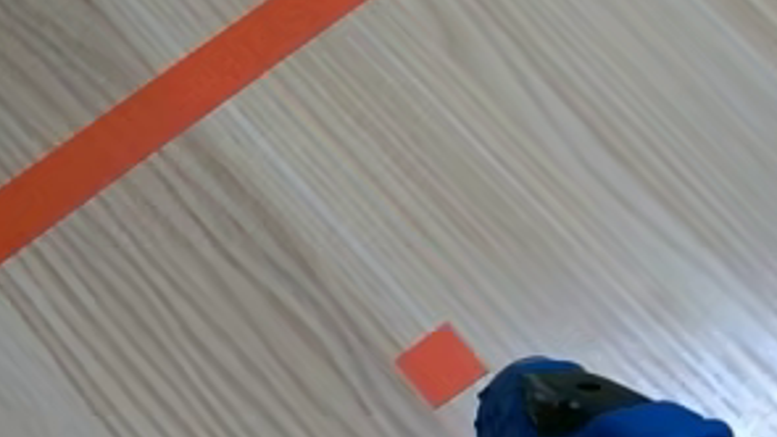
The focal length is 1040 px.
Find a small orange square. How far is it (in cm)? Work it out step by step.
Pixel: (441, 367)
Edge pixels: (419, 340), (461, 391)
Size in pixels = √((461 - 419)² + (391 - 340)²) = 66 px
True size ≈ 1.9 cm
Distance = focal length × true size / size in pixels = 1040 × 1.9 / 66 = 29.9 cm
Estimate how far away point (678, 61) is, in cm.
33.0
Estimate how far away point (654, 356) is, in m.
0.304
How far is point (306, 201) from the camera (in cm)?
31.6
